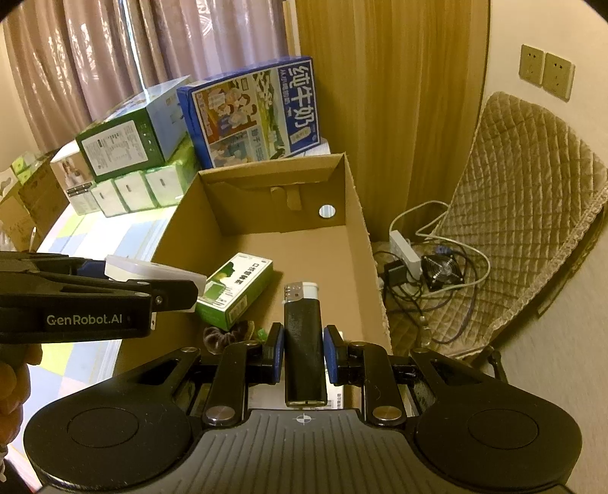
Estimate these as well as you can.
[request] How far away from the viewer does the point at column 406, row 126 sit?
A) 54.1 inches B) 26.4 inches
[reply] B
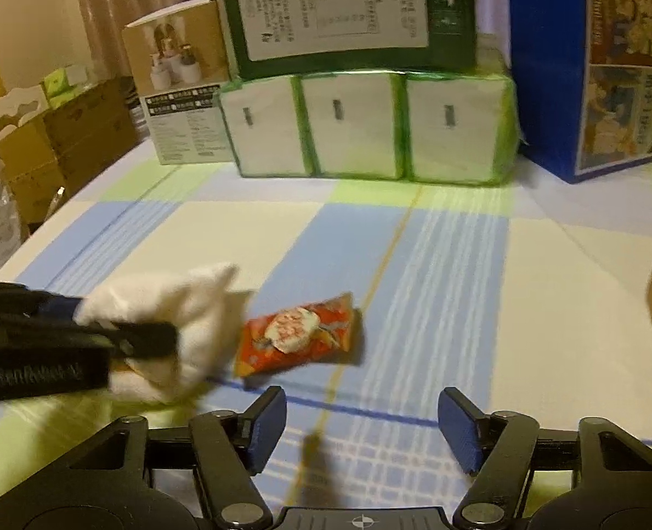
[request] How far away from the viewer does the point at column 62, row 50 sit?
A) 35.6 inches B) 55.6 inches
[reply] B
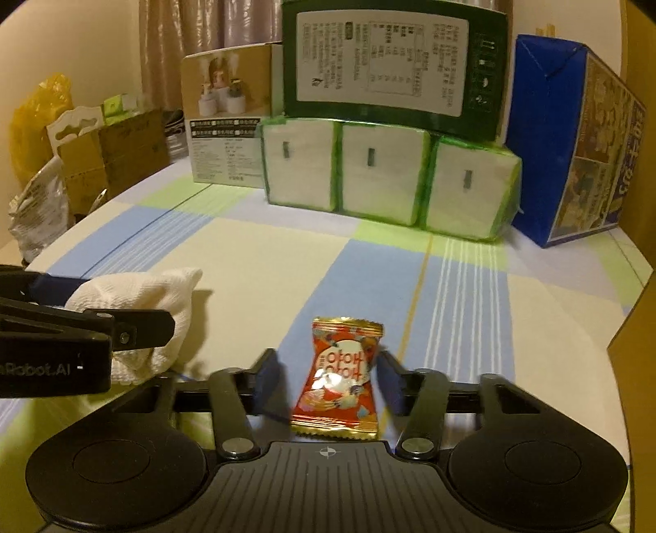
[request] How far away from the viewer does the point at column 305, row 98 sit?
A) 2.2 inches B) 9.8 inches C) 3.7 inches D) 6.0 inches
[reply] B
